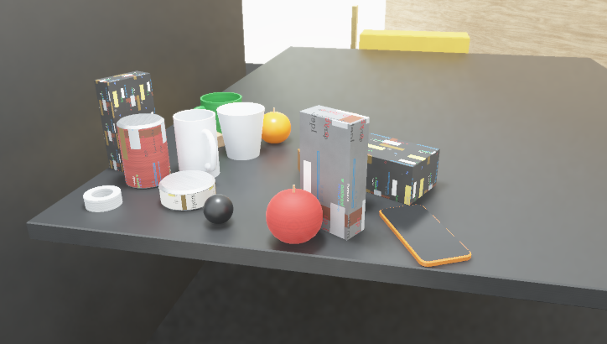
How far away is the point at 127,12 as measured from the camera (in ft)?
4.25

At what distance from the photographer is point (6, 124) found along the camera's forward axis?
94.6 cm

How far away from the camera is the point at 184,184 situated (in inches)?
30.19

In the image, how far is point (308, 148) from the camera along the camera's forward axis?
675mm

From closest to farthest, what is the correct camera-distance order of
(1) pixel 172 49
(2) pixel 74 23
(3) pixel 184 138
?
(3) pixel 184 138, (2) pixel 74 23, (1) pixel 172 49

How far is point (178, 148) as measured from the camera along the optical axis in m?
0.85

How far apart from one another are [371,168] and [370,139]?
7.9cm

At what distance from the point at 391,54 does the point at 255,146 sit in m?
1.17

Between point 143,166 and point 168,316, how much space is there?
3.230 ft

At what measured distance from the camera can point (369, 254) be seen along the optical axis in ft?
2.12

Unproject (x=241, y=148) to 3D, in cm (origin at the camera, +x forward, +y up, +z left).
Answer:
(93.3, 4.4, 11.6)

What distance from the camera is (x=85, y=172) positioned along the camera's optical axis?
118.3cm

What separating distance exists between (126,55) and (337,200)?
88.2cm

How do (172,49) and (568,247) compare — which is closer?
(568,247)

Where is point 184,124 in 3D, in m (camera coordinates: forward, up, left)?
(0.821, 0.077, 0.193)

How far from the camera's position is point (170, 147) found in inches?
39.91

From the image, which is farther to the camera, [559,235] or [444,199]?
[444,199]
